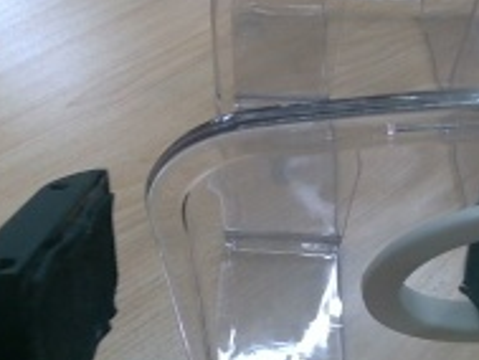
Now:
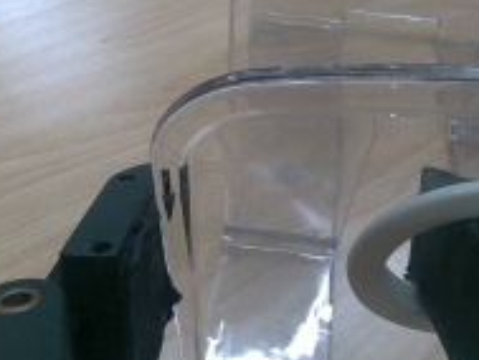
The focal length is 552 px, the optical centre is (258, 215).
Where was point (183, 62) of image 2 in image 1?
[164, 122]
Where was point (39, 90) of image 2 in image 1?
[4, 172]
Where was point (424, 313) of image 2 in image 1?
on the gripper
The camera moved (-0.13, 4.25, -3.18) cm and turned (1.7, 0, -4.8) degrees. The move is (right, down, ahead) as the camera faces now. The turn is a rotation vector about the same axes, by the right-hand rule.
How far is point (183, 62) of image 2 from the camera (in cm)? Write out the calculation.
Match in image 1: (164, 122)
Lens distortion: small
Corrected for the turn = (164, 122) rotated by (-1.7, 0, 4.8) degrees = (172, 131)
Disparity in y = 131 - 62 = 69 px
Pixels from centre = 131 - 215 = -84 px
Depth = (focal length · move down - pixels from centre · move ahead) / disparity = (552 · 4.25 - (-84) · (-3.18)) / 69 = (2346 - 267.12) / 69 = 2078.88 / 69 = 30.1 cm
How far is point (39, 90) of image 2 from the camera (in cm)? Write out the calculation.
Match in image 1: (4, 172)
Lens distortion: small
Corrected for the turn = (4, 172) rotated by (-1.7, 0, 4.8) degrees = (8, 167)
Disparity in y = 167 - 90 = 77 px
Pixels from centre = 167 - 215 = -48 px
Depth = (focal length · move down - pixels from centre · move ahead) / disparity = (552 · 4.25 - (-48) · (-3.18)) / 77 = (2346 - 152.64) / 77 = 2193.36 / 77 = 28.5 cm
